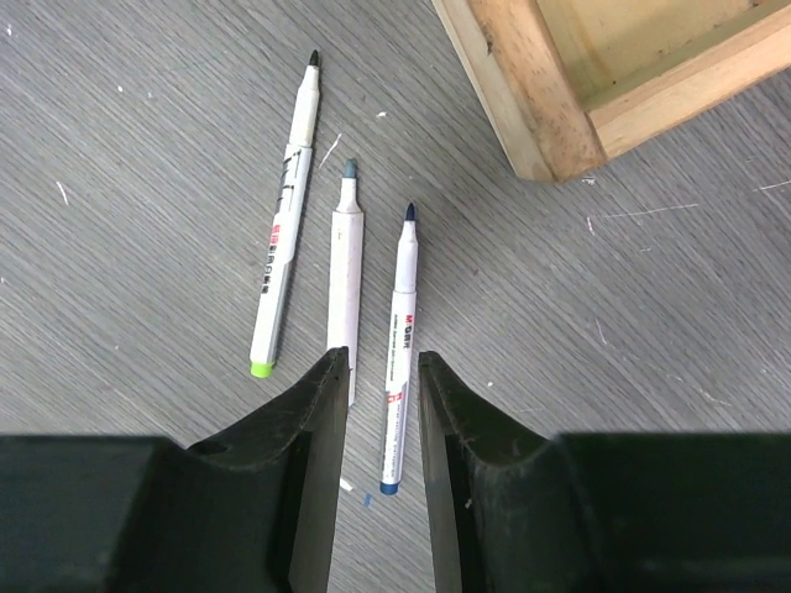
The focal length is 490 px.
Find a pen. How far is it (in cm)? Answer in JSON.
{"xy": [281, 250], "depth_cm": 19.5}
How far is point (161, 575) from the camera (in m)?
0.037
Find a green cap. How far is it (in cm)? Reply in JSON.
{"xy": [260, 370], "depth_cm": 21.1}
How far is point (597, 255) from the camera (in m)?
0.202
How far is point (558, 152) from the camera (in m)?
0.139
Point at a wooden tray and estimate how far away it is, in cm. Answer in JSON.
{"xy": [564, 120], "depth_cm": 13.7}
